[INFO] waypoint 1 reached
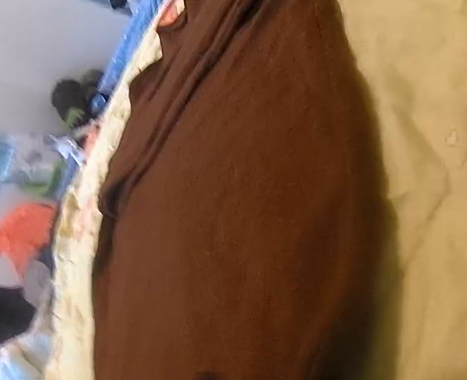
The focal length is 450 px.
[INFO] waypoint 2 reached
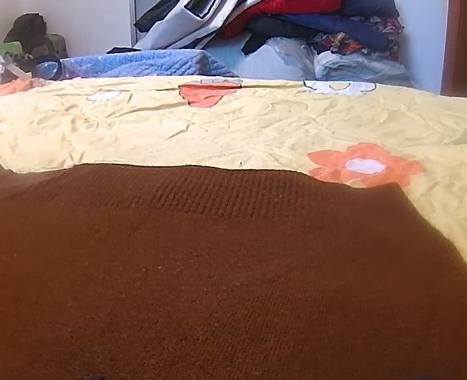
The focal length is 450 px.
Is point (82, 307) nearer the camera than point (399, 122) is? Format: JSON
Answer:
{"value": true}
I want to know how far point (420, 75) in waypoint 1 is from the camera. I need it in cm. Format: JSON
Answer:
{"value_cm": 14.3}
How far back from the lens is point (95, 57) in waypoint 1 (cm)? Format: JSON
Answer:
{"value_cm": 294.8}
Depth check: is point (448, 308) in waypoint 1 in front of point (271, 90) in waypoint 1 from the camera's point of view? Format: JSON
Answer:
{"value": true}
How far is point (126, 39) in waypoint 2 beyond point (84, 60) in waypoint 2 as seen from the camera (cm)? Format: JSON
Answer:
{"value_cm": 154.6}
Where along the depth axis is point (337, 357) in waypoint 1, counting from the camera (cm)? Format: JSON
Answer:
{"value_cm": 13.0}
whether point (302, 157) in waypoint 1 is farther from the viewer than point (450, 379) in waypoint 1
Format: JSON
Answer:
{"value": true}
